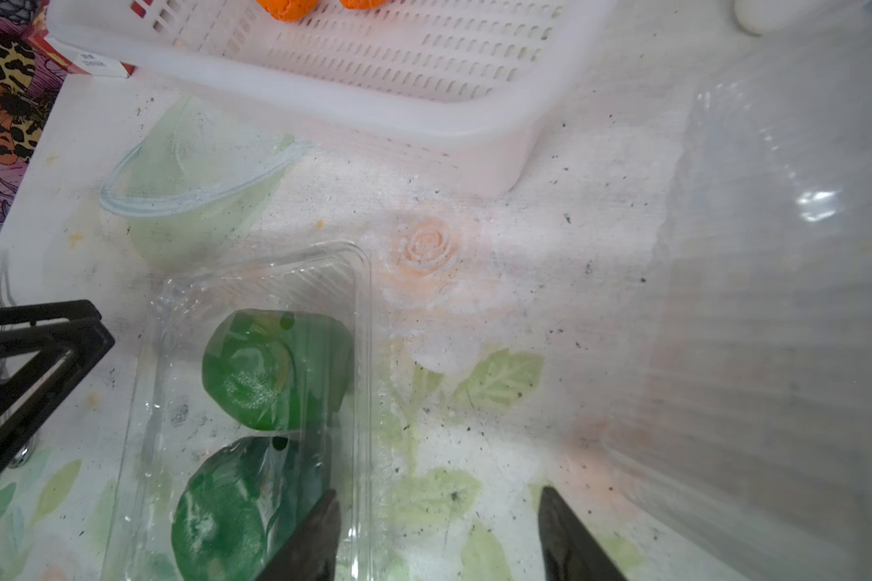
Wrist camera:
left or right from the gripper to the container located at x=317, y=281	Left.
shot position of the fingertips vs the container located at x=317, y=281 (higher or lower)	Lower.
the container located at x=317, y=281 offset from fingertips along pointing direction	0.16 m.
